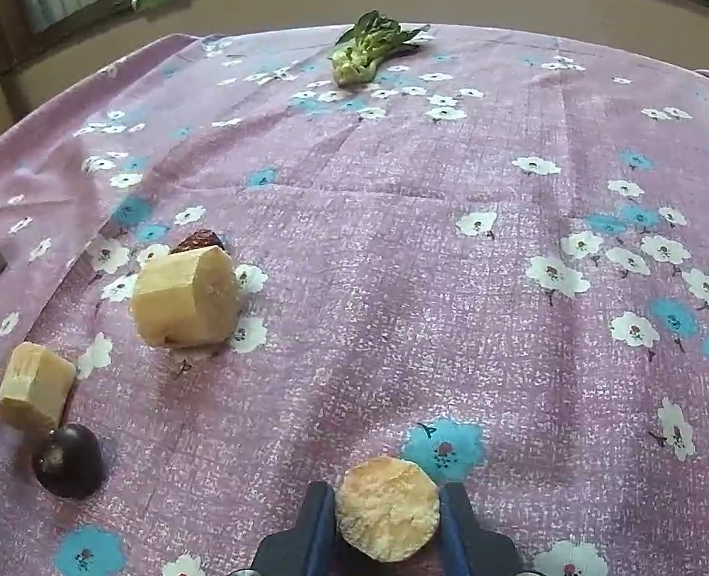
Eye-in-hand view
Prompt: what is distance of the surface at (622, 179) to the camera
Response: Looking through the camera, the surface at (622, 179) is about 23.1 centimetres away.

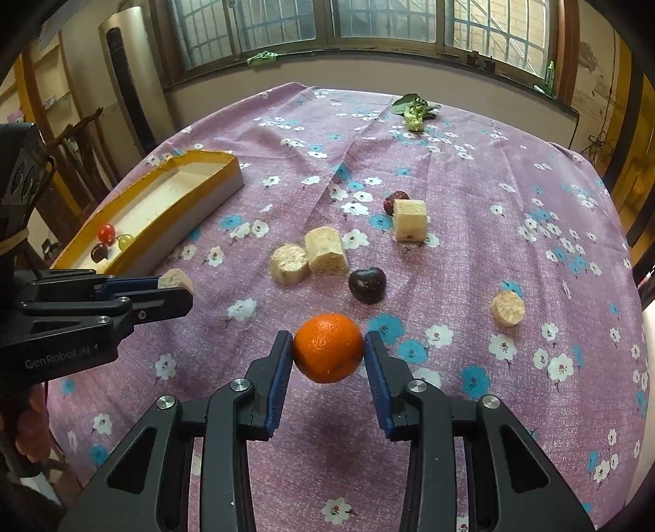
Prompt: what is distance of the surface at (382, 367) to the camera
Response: Looking through the camera, the surface at (382, 367) is about 8.7 centimetres away.

